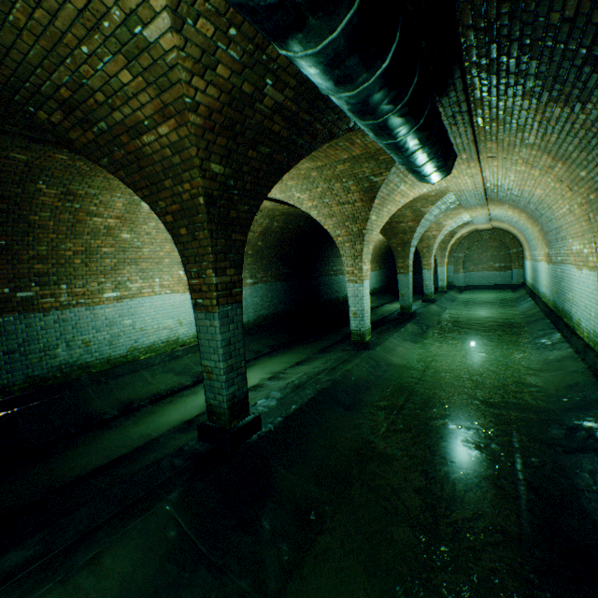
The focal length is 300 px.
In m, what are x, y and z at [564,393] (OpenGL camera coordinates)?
(4.64, -1.66, -5.22)

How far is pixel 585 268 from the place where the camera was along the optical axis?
251 inches

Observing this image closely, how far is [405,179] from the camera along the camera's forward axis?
693cm

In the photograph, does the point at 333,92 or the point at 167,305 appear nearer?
the point at 333,92

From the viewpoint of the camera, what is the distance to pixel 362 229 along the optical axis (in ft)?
24.6

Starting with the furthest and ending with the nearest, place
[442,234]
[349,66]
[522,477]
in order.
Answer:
[442,234], [522,477], [349,66]

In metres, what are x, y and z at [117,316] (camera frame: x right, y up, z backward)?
(-4.58, -0.44, -7.53)

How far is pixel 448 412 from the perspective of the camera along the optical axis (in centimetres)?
538

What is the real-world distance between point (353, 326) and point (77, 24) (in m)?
7.35

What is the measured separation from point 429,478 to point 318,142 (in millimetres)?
4639

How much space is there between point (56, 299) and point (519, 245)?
26.5m

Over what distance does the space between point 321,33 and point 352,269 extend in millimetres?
6686

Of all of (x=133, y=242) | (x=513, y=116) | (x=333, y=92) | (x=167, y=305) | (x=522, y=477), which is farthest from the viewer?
(x=167, y=305)

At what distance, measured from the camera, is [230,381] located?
3994mm

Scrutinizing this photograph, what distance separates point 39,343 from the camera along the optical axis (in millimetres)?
6254

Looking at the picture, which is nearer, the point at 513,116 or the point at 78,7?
the point at 78,7

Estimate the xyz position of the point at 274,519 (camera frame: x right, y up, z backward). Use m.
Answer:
(-0.26, -2.31, -3.14)

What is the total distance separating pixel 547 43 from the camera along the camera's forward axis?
8.91 ft

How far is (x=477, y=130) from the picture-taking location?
16.4 feet

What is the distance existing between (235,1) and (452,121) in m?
4.20

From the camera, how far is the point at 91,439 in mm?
5395

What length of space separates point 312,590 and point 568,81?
546 cm

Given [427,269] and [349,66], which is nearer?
[349,66]
